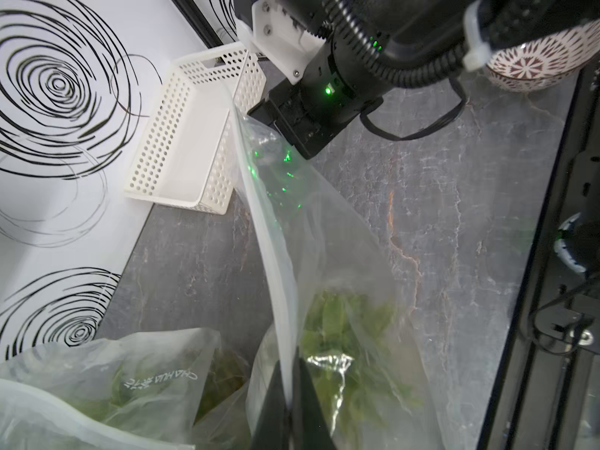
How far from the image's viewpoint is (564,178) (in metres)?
0.309

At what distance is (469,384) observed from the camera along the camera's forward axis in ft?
0.954

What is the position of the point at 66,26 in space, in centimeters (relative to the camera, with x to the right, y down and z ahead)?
(-42.6, -33.9, 44.4)

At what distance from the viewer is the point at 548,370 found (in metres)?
0.270

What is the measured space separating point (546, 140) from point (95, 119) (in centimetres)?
76.7

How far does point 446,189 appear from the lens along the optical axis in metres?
0.358

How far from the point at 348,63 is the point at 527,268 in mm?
302

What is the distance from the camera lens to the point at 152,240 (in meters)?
0.582

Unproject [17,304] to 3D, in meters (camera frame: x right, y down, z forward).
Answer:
(-0.564, 0.148, 0.473)

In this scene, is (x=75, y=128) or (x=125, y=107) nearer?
(x=75, y=128)

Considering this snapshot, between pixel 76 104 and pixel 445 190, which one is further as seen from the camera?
pixel 76 104

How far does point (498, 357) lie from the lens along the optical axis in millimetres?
288

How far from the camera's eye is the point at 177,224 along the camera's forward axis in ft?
1.845

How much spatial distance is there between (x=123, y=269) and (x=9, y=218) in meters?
0.236

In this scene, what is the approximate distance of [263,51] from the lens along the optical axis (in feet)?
0.728

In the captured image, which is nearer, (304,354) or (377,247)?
(304,354)

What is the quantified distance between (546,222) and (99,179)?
2.549ft

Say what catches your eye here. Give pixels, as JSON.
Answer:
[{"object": "zip-top bag", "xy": [341, 253]}]
